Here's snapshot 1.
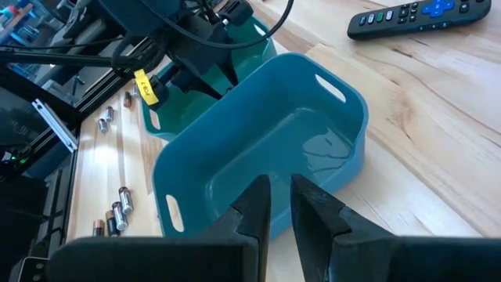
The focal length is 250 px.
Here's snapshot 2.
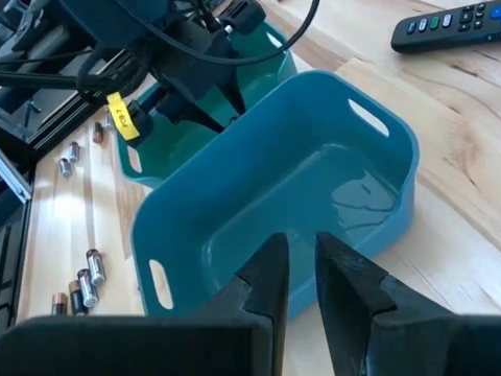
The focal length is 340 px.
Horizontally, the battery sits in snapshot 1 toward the left.
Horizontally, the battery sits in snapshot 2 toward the left.
